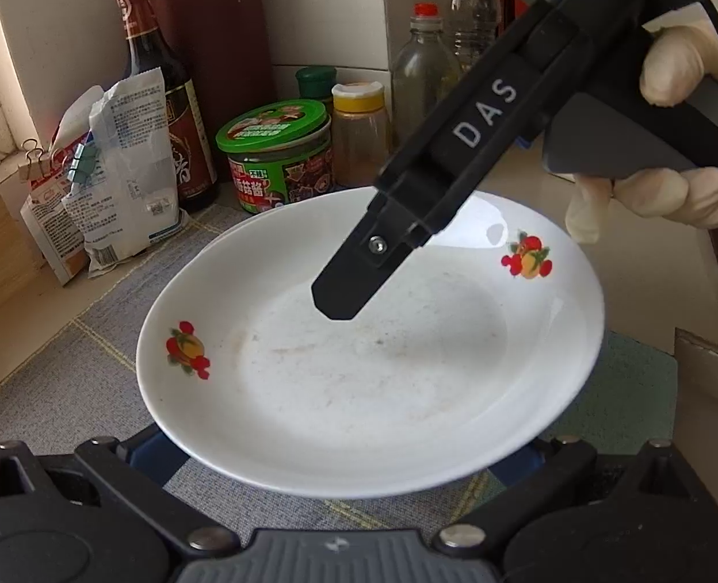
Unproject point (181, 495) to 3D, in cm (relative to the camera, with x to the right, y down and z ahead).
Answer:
(-9.2, 10.6, 19.3)

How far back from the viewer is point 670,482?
6.8 centimetres

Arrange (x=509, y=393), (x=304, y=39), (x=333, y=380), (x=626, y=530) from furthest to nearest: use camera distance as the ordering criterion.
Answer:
1. (x=304, y=39)
2. (x=333, y=380)
3. (x=509, y=393)
4. (x=626, y=530)

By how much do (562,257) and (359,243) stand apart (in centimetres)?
8.1

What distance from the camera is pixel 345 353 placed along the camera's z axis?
0.168 metres

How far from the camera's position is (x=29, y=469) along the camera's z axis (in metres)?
0.066

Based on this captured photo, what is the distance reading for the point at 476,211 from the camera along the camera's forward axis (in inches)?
7.53

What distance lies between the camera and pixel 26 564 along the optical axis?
3.9cm

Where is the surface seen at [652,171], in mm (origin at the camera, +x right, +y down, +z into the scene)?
(116, -48, 136)

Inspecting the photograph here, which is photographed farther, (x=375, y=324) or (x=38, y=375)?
(x=38, y=375)

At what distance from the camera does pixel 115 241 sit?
331 mm

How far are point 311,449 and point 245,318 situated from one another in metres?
0.074

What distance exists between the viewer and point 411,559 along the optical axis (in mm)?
54

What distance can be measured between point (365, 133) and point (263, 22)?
0.580ft

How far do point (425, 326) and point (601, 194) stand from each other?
0.093 m

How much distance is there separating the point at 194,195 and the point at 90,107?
5.54 inches

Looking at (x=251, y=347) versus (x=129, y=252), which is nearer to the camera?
(x=251, y=347)

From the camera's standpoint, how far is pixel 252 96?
0.411 m

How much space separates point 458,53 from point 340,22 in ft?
0.408

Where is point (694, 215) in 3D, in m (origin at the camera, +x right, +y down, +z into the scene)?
(0.136, -0.032, 0.133)

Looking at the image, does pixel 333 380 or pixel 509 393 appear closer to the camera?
pixel 509 393

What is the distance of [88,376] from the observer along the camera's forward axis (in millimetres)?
254

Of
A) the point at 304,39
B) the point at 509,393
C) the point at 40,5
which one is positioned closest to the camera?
the point at 509,393
